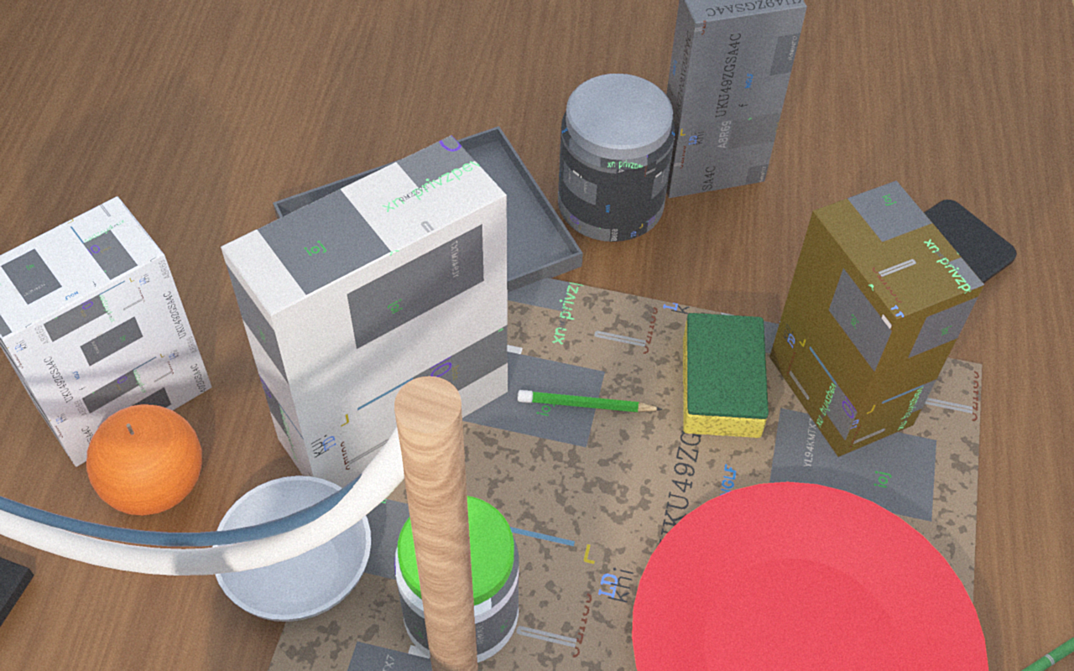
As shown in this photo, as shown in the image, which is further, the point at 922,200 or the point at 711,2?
the point at 922,200

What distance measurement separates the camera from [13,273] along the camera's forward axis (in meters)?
0.77

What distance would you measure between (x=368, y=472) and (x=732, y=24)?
551mm

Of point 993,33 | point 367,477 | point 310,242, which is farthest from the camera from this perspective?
point 993,33

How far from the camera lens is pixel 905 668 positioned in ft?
2.56

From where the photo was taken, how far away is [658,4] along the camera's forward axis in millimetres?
1154

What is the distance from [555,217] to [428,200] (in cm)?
26.9

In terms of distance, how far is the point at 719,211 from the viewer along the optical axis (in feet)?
3.31

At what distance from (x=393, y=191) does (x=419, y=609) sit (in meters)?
0.24

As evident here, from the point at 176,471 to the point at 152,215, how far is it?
0.905 ft

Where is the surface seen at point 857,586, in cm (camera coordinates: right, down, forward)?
(20.9, 16.4, 81.2)

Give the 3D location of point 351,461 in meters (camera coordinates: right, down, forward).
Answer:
(-0.125, 0.085, 0.835)

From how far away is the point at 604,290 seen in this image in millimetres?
955

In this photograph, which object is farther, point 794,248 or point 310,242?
point 794,248

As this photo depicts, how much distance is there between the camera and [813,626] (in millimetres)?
796

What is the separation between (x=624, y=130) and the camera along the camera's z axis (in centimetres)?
90.8

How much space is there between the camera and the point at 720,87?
3.031ft
